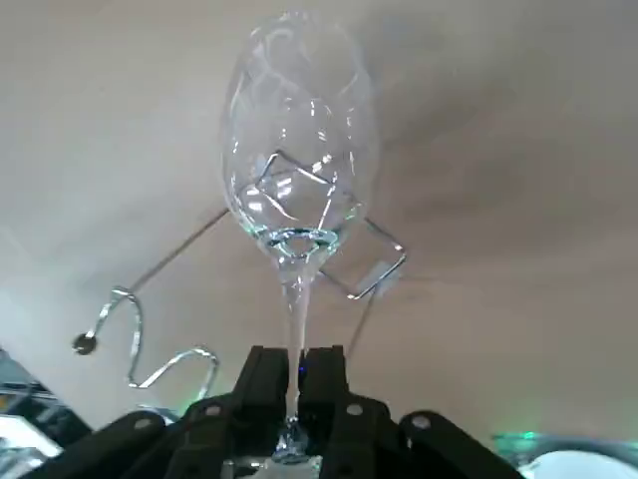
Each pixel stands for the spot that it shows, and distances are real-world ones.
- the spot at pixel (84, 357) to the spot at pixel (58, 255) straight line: 48 cm
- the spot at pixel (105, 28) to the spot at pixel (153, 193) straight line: 22 cm
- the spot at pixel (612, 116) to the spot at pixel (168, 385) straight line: 105 cm
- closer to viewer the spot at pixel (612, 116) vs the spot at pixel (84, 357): the spot at pixel (612, 116)
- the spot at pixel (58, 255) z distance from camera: 81 cm
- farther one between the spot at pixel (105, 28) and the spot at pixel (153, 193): the spot at pixel (153, 193)
